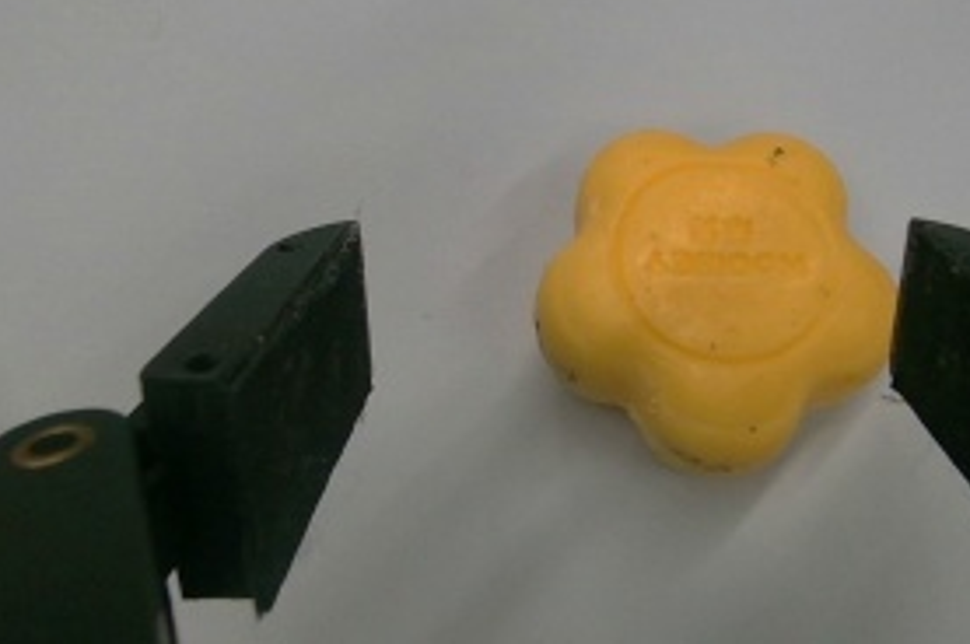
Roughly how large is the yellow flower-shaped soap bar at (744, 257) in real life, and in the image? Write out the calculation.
Actual size ≈ 6.3 cm
Endpoints: (581, 393), (839, 178)
Apparent size = √((839 − 581)² + (393 − 178)²) = 336 px
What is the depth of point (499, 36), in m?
0.197
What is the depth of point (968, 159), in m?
0.178
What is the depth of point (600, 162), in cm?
14.5
